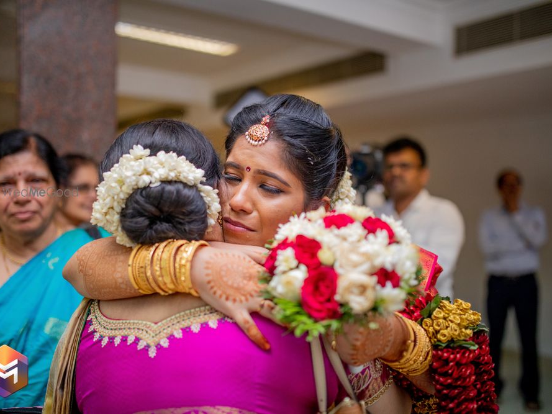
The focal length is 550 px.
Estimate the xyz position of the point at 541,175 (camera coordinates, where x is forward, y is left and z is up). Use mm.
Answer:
(7088, -3384, 396)

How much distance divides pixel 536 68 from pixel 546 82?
0.71 meters

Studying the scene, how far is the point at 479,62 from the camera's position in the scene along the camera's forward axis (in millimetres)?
5261

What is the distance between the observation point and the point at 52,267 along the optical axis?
2193 mm

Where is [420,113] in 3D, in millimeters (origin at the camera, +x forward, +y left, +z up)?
(7438, -1934, 1251)

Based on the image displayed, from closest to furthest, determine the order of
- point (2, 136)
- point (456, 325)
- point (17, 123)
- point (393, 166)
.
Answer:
point (456, 325)
point (2, 136)
point (17, 123)
point (393, 166)

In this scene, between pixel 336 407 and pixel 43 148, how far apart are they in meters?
1.73

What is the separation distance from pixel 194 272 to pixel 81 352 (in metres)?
0.41

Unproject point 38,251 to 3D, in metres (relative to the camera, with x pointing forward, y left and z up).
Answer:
(2.29, 1.00, -0.19)

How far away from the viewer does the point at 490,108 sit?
6.92 meters

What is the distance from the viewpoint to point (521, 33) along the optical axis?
4.96 metres

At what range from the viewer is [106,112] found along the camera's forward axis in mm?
3583

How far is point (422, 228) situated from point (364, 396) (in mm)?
3216

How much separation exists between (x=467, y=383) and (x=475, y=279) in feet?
22.7

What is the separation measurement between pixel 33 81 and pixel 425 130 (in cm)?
622

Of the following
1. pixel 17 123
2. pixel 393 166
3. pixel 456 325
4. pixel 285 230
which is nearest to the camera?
pixel 285 230

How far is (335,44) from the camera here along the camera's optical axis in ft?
20.8

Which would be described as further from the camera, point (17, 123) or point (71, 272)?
point (17, 123)

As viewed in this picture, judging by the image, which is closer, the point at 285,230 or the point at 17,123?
the point at 285,230

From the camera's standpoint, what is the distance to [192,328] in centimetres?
114

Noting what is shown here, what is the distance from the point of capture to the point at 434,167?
8331mm

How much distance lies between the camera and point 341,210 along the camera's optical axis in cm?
114

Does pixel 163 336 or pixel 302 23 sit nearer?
pixel 163 336
